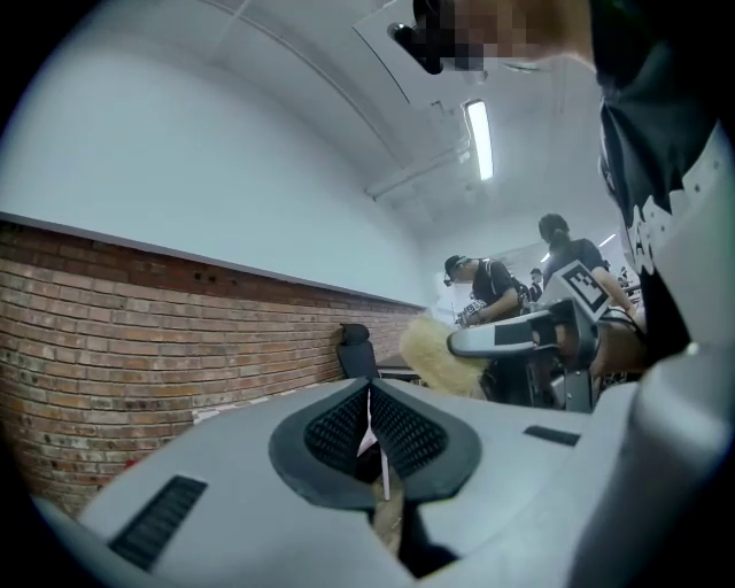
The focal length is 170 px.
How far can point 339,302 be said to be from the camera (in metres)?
1.484

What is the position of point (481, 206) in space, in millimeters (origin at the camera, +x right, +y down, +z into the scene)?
(2374, -1814, 2961)

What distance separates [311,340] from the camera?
3.812 feet

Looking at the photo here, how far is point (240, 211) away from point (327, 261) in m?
0.665

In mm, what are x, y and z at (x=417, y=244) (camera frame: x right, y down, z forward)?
(1111, -1090, 3606)

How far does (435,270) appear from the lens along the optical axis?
3.447 m

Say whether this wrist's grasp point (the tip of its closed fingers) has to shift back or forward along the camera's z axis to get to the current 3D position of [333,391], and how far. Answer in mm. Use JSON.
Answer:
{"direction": "back", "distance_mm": 20}

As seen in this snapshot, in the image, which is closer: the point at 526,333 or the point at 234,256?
the point at 526,333

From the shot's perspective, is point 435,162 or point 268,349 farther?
point 435,162

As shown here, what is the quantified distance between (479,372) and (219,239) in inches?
40.21

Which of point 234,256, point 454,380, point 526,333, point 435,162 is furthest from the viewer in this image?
point 435,162

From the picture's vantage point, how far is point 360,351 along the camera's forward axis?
52.93 inches

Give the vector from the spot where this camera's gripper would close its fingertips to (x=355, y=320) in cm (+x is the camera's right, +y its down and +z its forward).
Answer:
(-11.0, 20.0, 149.9)

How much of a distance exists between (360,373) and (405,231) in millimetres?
2765

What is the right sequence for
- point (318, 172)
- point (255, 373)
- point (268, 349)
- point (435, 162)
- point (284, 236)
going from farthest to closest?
point (435, 162), point (318, 172), point (284, 236), point (268, 349), point (255, 373)

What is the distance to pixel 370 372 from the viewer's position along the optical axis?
1.329 m

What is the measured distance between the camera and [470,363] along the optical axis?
0.144 meters

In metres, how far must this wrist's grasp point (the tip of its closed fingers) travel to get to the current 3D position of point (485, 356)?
0.101

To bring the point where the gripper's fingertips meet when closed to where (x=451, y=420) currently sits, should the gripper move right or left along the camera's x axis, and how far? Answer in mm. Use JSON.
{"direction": "right", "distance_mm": 27}

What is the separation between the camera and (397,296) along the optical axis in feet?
7.095

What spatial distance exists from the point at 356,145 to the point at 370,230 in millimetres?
1144

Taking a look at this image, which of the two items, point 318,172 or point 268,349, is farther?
point 318,172

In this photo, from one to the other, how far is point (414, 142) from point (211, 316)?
2.714 metres

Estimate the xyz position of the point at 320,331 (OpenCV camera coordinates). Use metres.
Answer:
(-0.336, 0.277, 1.247)

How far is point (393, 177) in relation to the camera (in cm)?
196.9

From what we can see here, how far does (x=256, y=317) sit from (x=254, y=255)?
348mm

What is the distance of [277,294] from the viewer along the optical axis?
102.7 cm
